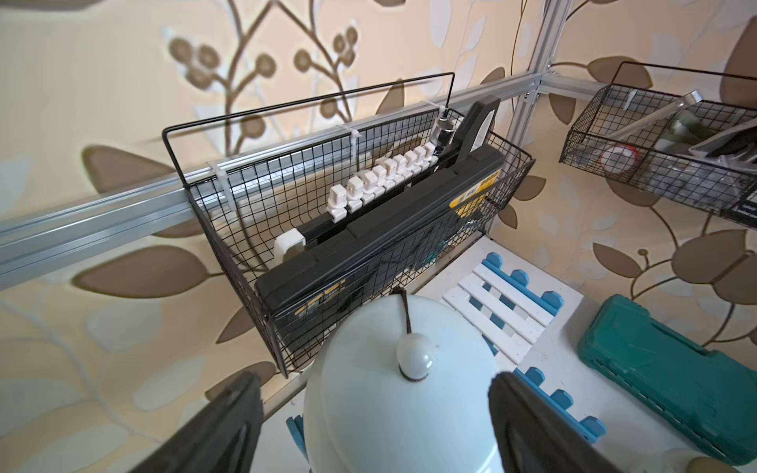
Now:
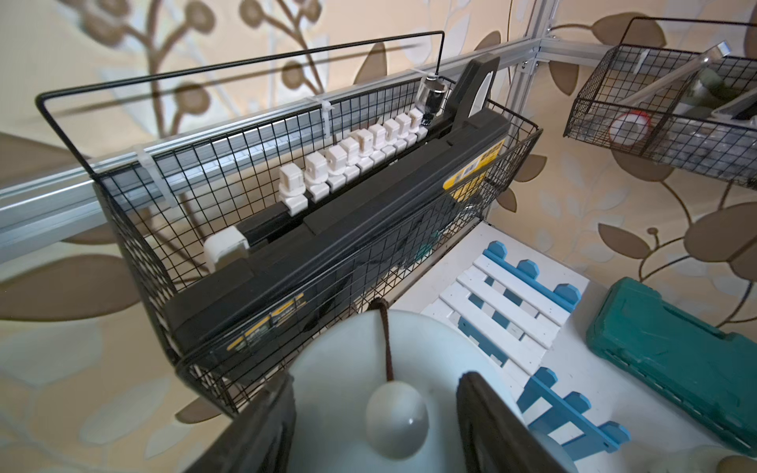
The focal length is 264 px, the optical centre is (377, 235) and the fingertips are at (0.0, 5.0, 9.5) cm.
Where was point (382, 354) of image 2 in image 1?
[403, 323]
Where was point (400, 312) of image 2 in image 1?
[417, 297]
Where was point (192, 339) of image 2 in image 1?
[277, 303]
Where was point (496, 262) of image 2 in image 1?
[492, 271]
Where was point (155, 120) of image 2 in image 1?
[225, 142]
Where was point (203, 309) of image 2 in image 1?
[284, 283]
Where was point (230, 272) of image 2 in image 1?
[300, 259]
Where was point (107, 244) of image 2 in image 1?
[177, 238]
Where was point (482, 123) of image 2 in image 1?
[482, 157]
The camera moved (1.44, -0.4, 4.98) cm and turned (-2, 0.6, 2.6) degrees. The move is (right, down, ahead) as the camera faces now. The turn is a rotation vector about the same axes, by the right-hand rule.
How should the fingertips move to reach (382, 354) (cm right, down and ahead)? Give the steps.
In image 1: (403, 323)
Lens distortion: small
Without the rotation = (403, 323) rotated by (2, -0.6, -2.6) degrees = (404, 312)
Parallax in y = 312 - 354 = -42 px
Pixels from centre = 312 - 235 = 77 px
Depth = (focal length × move down - pixels from centre × move ahead) / parallax = (264 × (-0.4) - 77 × 4.98) / (-42) = (-105.6 - 383.46) / (-42) = -489.06 / (-42) = 11.6 cm
Right of the camera ≈ 0.2 cm
Down from the camera ≈ 4.9 cm
From the fingertips = (right, down, depth) - fingertips = (0.2, 4.9, 11.6) - (0.0, 5.0, 9.5) = (0.2, -0.1, 2.1) cm
Would closing now pinch that exact spot? no
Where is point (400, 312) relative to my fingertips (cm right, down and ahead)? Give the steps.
In image 1: (417, 297)
Lens distortion: small
Without the rotation = (417, 297) rotated by (2, -0.6, -2.6) degrees = (416, 285)
Parallax in y = 285 - 312 = -27 px
Pixels from centre = 285 - 235 = 50 px
Depth = (focal length × move down - pixels from centre × move ahead) / parallax = (264 × (-0.4) - 50 × 4.98) / (-27) = (-105.6 - 249) / (-27) = -354.6 / (-27) = 13.1 cm
Right of the camera ≈ 1.1 cm
Down from the camera ≈ 3.6 cm
From the fingertips = (right, down, depth) - fingertips = (1.1, 3.6, 13.1) - (0.0, 5.0, 9.5) = (1.1, -1.4, 3.6) cm
Would closing now pinch that exact spot? no
